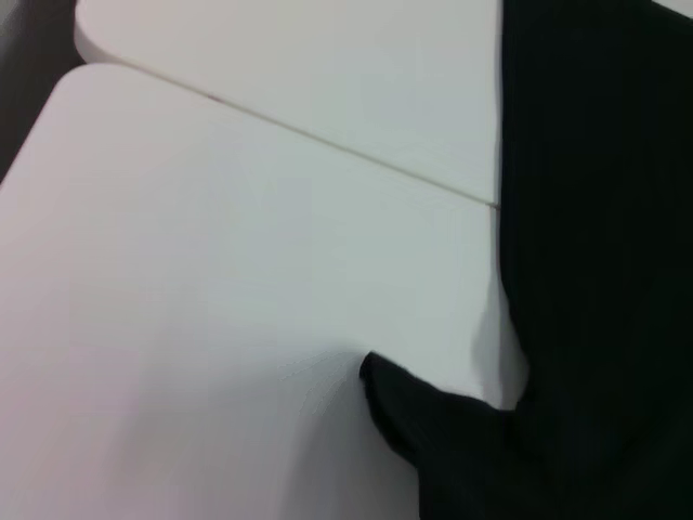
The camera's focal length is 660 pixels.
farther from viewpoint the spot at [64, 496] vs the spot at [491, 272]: The spot at [491, 272].
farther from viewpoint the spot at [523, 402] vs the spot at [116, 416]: The spot at [523, 402].
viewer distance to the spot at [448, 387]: 32 centimetres.
